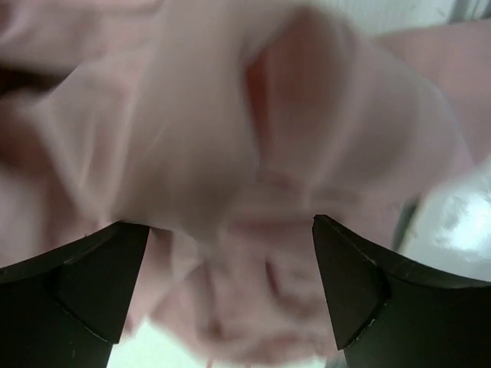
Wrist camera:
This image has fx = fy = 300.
In the direction the fingers point, how far is the pink cloth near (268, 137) ahead of the jaws (inches)?
Answer: about 1.6 inches
For alignment with the pink cloth, would you move the gripper left or right?
Answer: right
